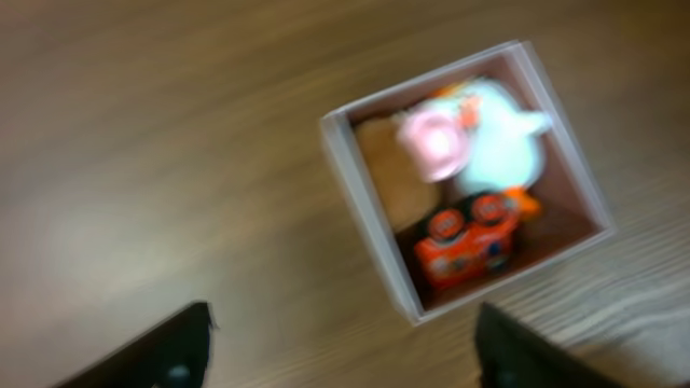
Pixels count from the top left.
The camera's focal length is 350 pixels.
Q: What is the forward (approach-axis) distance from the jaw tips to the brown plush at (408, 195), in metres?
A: 0.206 m
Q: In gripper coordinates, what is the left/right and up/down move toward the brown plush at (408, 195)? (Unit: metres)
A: right 0.055 m, down 0.064 m
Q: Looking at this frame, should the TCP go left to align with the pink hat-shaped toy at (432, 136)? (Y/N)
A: N
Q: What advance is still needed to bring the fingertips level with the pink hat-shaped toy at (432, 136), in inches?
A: 9.7 in
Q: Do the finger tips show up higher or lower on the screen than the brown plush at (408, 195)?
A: lower
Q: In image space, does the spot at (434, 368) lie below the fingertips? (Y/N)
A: Y
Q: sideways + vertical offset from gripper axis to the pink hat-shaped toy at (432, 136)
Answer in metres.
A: right 0.081 m, down 0.022 m
